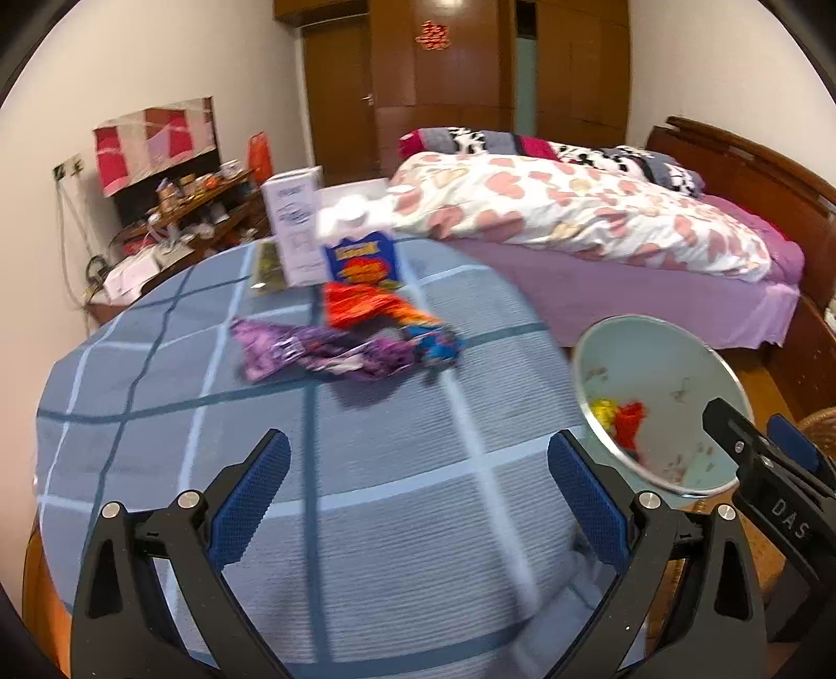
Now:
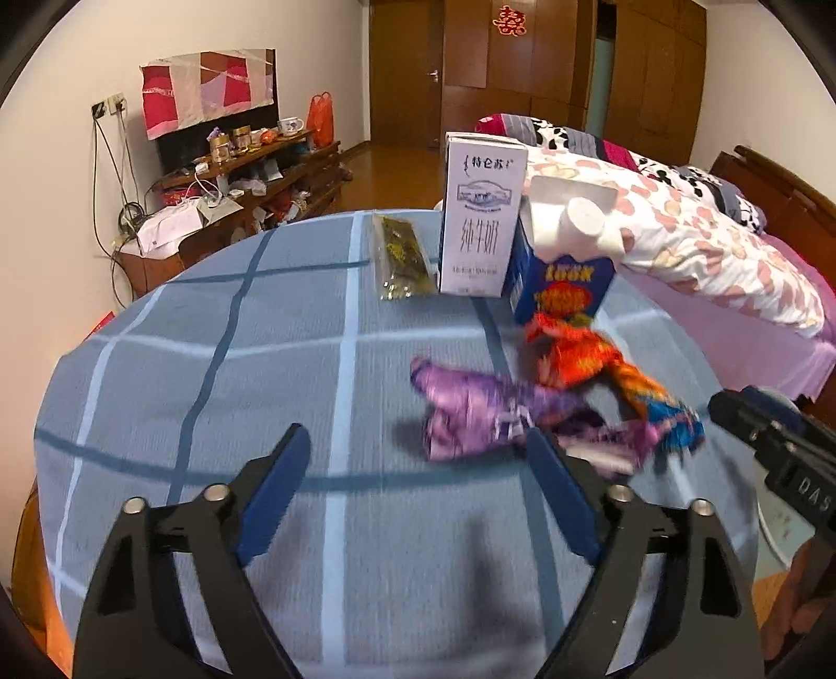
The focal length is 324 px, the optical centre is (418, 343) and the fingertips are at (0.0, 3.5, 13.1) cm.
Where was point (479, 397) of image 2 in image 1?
[265, 335]
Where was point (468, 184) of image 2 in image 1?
[283, 208]
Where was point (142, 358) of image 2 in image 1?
[108, 355]
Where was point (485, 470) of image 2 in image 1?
[287, 384]
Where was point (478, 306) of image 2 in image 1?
[312, 290]
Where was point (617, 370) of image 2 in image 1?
[396, 311]
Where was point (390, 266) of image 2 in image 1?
[260, 275]
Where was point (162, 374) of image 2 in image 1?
[120, 363]
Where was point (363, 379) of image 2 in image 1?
[229, 345]
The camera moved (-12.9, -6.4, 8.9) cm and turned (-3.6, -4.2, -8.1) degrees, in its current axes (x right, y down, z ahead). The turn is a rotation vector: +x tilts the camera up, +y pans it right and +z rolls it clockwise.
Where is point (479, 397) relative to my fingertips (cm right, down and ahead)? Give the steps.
Match in image 1: (265, 335)
Lens distortion: too large to triangulate
Depth by eye ≈ 15.3 cm
Right of the camera = (x - centre x) · depth / focal length = (479 - 418) · 15.3 / 324 = 2.9 cm
Down from the camera = (y - centre y) · depth / focal length = (397 - 343) · 15.3 / 324 = 2.6 cm
Offset = (right, down, depth) - fingertips = (2.9, 2.6, 15.3) - (0.0, 3.5, 13.1) = (2.9, -0.9, 2.2) cm
Between the fingers? no
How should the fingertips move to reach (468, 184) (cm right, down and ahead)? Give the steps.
Match in image 1: (283, 208)
Lens distortion: too large to triangulate
Depth by eye ≈ 19.7 cm
Right of the camera ≈ 3.4 cm
Down from the camera ≈ -10.7 cm
Offset = (right, down, depth) - fingertips = (3.4, -10.7, 19.7) - (0.0, 3.5, 13.1) = (3.4, -14.2, 6.6) cm
Between the fingers? no
